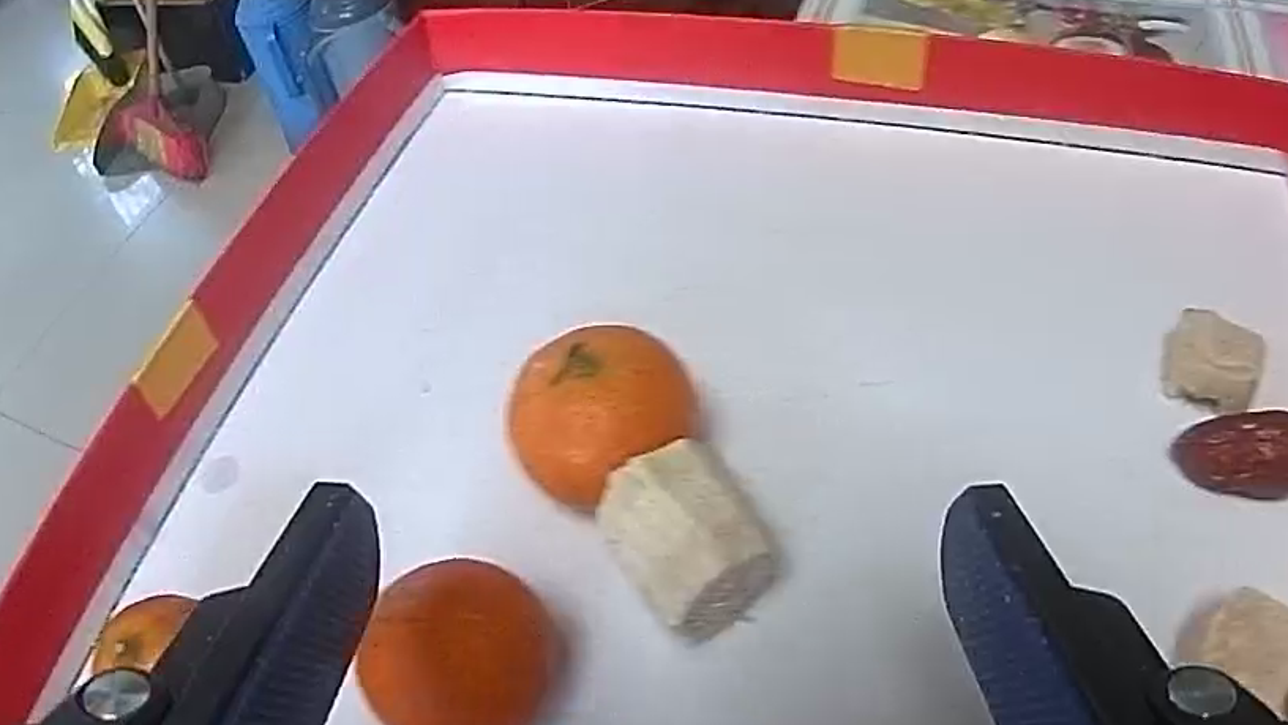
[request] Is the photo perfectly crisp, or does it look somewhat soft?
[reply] It looks somewhat soft, with fine details slightly smeared.
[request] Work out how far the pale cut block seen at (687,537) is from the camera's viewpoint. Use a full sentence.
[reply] The scene depth at the pale cut block seen at (687,537) is 5.9 inches.
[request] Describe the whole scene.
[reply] Two dark gripper jaws reach over a white surface with a raised red border. Round orange fruits, pale chunky pieces and a dark red oval item are spread across it. A broom and dustpan stand on the tiled floor in the background.
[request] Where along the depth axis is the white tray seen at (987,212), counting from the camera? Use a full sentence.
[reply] In camera coordinates, the white tray seen at (987,212) has a depth of 9.0 inches.
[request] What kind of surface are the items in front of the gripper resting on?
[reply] They are resting on a smooth white surface with a raised red border.
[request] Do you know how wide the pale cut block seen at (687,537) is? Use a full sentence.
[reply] To grasp the pale cut block seen at (687,537), the gripper must open about 0.9 inches.
